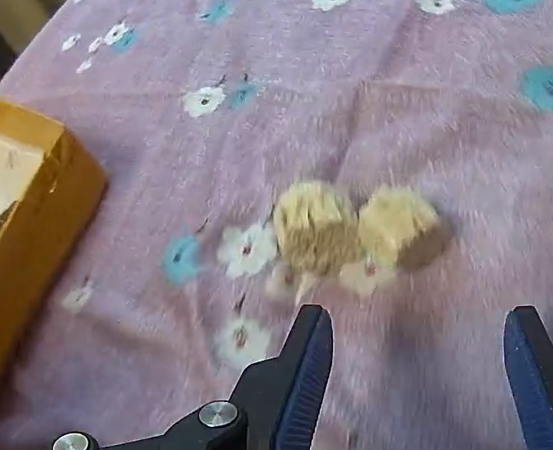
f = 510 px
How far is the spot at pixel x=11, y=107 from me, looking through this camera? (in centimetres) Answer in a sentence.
In camera coordinates, the spot at pixel x=11, y=107 has a depth of 28 centimetres.
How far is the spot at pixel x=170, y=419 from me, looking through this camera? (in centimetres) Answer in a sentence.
In camera coordinates, the spot at pixel x=170, y=419 has a depth of 17 centimetres.
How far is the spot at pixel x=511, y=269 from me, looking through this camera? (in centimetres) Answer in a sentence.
In camera coordinates, the spot at pixel x=511, y=269 has a depth of 15 centimetres.
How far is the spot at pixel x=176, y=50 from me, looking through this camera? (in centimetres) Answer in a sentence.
In camera coordinates, the spot at pixel x=176, y=50 has a depth of 31 centimetres.
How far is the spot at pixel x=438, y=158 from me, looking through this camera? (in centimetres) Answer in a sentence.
In camera coordinates, the spot at pixel x=438, y=158 has a depth of 18 centimetres.
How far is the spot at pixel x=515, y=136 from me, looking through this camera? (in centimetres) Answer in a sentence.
In camera coordinates, the spot at pixel x=515, y=136 has a depth of 17 centimetres.
